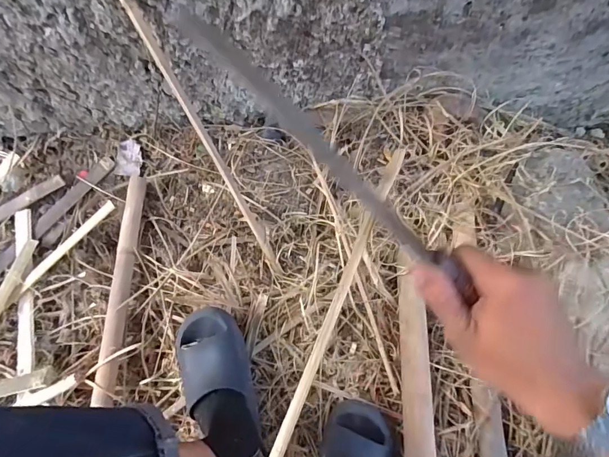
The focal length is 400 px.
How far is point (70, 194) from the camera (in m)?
0.831
